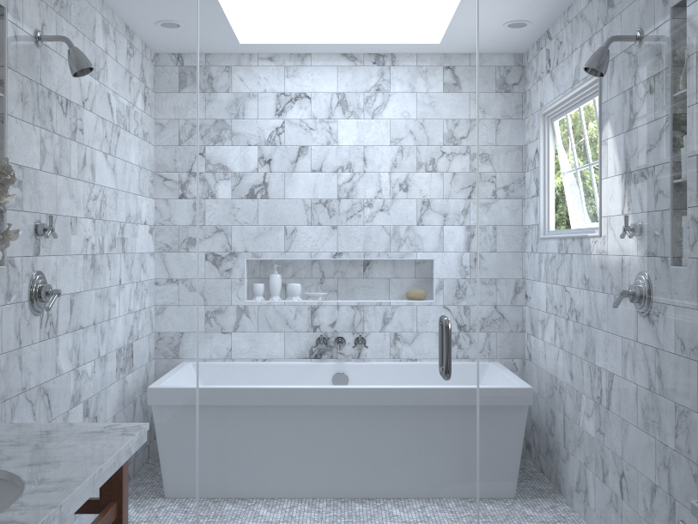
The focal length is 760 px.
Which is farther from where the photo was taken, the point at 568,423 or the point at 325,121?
the point at 325,121

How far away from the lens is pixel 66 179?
18.7 feet

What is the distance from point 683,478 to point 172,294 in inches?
161

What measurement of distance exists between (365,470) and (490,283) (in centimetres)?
211

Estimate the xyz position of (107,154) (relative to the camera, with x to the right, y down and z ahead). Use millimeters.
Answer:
(-1980, -885, 6210)

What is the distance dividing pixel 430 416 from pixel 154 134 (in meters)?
3.69

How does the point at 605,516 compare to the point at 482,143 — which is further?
the point at 482,143

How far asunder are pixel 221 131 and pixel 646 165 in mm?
3680

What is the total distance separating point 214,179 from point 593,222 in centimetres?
329

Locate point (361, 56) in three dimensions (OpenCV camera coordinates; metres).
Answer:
(0.12, -1.98, 7.29)

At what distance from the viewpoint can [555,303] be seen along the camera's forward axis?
19.5 ft

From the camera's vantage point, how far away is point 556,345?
5822 mm

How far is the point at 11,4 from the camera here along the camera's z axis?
5.90m

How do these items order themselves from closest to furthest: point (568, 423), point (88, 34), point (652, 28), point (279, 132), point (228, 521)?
point (228, 521), point (568, 423), point (652, 28), point (88, 34), point (279, 132)

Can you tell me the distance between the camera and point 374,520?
4829 millimetres

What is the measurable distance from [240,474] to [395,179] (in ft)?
9.63

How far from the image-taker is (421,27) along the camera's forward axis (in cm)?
723

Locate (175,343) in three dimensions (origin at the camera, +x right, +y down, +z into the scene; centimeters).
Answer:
(-143, 67, 630)

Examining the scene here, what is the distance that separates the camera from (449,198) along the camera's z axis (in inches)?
266

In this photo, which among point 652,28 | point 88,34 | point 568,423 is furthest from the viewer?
point 88,34

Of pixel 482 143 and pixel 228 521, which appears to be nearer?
pixel 228 521

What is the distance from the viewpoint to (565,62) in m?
6.68

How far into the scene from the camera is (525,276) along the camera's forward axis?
658 centimetres
